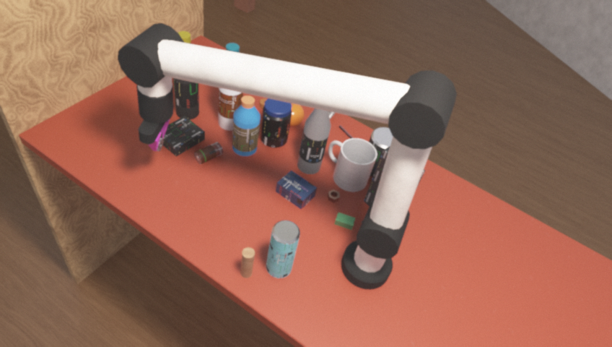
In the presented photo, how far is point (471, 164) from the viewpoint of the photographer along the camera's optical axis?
230.3 cm

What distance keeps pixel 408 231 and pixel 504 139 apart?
1.64m

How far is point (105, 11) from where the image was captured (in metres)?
1.13

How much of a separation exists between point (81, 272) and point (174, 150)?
2.490 feet

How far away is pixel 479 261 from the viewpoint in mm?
1049

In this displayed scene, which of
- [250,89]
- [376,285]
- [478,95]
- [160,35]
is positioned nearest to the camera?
[250,89]

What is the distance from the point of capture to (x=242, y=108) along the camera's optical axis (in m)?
1.07

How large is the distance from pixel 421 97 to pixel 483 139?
197.1 centimetres

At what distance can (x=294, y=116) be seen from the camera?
121.0 centimetres

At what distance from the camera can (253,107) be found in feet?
3.54

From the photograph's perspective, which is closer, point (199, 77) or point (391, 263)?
point (199, 77)

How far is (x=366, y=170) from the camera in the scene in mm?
1083

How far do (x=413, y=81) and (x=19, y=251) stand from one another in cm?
157.3

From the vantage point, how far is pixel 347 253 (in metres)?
0.97

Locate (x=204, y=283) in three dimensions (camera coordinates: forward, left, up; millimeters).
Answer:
(1673, 362, -393)

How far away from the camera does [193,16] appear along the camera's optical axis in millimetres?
1399

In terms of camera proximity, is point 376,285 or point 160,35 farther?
point 376,285

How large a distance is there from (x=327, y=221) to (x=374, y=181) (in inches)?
5.50

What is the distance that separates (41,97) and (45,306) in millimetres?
791

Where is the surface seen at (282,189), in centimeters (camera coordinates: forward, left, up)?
(107.2, 5.4, -3.5)

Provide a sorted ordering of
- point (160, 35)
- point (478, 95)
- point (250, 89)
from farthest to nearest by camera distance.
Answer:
point (478, 95)
point (160, 35)
point (250, 89)

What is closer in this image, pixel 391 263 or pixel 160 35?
pixel 160 35

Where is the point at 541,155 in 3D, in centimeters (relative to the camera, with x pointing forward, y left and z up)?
(242.7, -122.0, 9.2)
